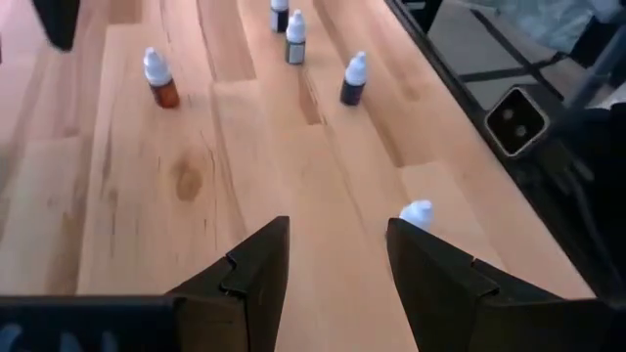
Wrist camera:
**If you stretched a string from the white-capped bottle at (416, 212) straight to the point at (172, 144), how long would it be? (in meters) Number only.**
0.183

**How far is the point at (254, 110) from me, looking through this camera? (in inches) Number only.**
10.6

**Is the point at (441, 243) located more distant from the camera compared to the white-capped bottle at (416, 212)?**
no

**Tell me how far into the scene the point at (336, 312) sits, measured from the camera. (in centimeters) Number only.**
18.8

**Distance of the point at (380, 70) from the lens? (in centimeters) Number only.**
31.9

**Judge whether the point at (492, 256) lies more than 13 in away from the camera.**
no

